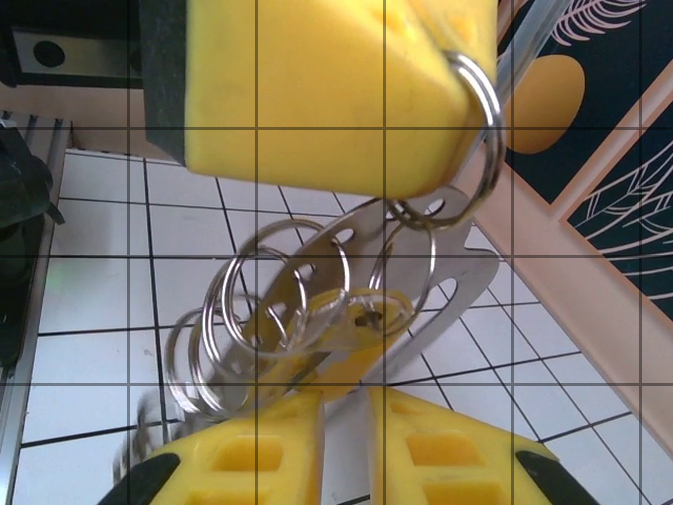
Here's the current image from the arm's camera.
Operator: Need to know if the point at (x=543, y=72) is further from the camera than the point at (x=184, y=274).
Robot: Yes
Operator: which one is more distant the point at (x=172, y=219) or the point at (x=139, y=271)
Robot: The point at (x=172, y=219)
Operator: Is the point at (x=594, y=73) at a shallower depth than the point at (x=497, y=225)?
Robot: Yes
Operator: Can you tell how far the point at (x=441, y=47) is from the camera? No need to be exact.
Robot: 5 cm
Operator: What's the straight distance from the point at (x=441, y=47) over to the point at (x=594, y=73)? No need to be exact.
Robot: 79 cm
